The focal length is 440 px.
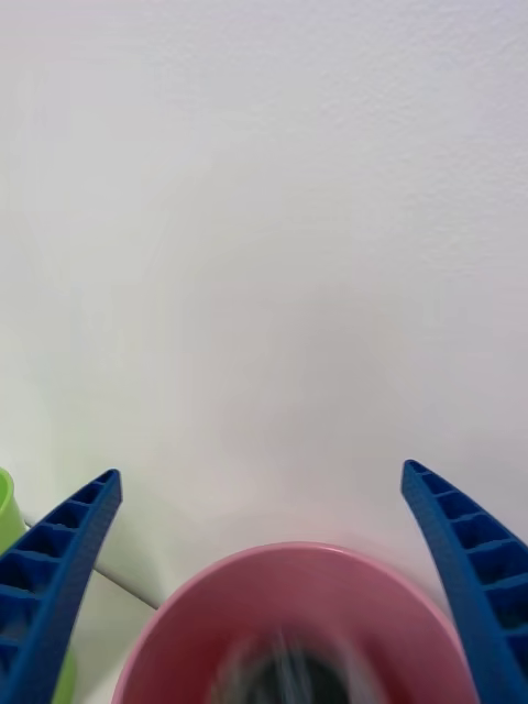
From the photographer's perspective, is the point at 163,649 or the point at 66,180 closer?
the point at 163,649

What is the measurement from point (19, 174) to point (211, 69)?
19.9 cm

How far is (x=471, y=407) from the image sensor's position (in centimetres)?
20.8

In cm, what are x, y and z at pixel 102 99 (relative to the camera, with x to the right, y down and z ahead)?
(-9.5, -15.5, 25.9)

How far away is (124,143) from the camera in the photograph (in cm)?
26.2

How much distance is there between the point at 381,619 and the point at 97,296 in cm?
29.4

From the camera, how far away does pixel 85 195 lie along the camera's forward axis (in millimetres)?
299

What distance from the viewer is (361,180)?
0.642 ft

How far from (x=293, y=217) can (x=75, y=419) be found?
323 mm

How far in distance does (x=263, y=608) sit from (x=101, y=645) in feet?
0.946

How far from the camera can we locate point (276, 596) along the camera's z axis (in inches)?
10.92

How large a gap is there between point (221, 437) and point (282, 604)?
0.118m

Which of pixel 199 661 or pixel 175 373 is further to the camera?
pixel 175 373

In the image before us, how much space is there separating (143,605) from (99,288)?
0.381 m

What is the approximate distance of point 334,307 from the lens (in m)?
0.227

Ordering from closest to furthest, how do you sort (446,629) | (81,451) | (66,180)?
1. (446,629)
2. (66,180)
3. (81,451)

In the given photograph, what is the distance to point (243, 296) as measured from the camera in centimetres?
25.8

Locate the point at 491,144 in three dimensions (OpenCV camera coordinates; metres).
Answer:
(0.089, -0.081, 0.164)

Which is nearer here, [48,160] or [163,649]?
[163,649]

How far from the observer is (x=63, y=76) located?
0.884 feet

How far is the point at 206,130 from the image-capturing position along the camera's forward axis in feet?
0.750

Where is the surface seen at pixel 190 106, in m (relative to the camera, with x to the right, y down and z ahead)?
(-0.037, -0.133, 0.228)

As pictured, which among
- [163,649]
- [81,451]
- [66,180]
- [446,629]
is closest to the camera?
[446,629]
